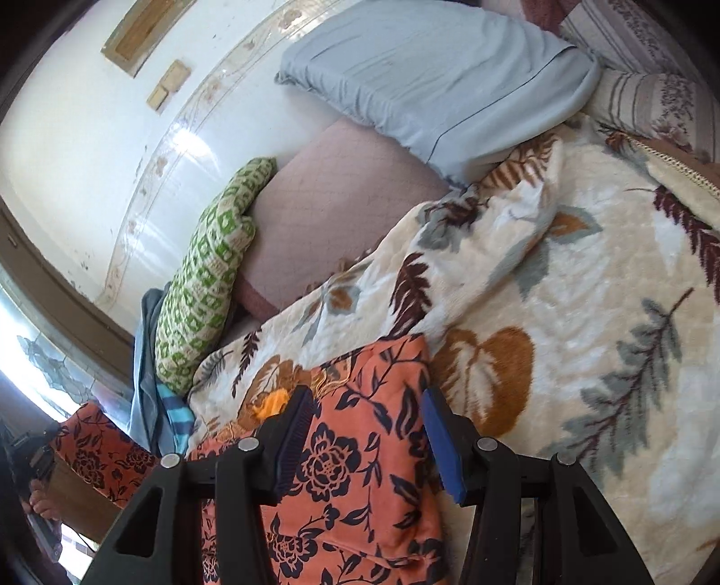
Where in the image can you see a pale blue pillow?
[432, 72]

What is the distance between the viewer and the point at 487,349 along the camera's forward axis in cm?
21.5

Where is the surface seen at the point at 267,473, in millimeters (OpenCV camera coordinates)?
(-29, 46, 69)

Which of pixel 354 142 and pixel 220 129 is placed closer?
pixel 354 142

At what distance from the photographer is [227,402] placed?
48.0cm

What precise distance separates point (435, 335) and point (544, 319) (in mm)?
97

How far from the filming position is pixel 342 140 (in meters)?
0.431

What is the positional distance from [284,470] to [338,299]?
33.3 cm

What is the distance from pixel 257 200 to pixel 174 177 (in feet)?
1.435

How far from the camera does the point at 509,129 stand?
9.28 inches

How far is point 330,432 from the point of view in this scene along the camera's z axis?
0.804ft

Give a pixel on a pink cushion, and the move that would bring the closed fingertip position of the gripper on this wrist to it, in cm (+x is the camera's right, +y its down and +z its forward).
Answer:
(333, 203), offset (-5.7, -24.0, 33.2)

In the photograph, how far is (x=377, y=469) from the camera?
7.70 inches

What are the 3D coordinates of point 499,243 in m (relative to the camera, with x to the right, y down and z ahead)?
(0.134, -0.074, 0.247)

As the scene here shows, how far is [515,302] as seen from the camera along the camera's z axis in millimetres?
217

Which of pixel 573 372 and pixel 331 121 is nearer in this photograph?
pixel 573 372

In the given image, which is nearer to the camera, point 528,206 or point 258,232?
point 528,206

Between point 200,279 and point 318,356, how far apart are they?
1.111 ft

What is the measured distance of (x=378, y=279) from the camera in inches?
14.55
